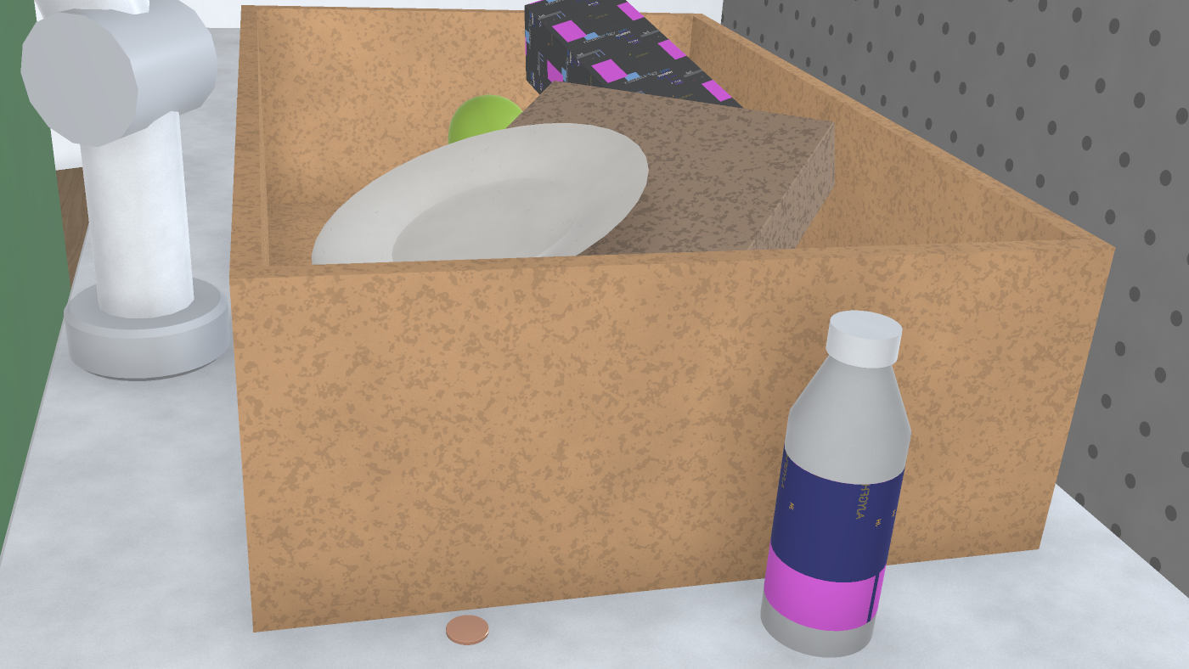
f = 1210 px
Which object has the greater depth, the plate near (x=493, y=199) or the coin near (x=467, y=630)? plate
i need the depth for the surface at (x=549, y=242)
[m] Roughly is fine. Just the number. 0.62
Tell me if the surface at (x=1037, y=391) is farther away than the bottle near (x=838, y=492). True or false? True
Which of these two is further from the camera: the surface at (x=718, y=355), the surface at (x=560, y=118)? surface at (x=560, y=118)
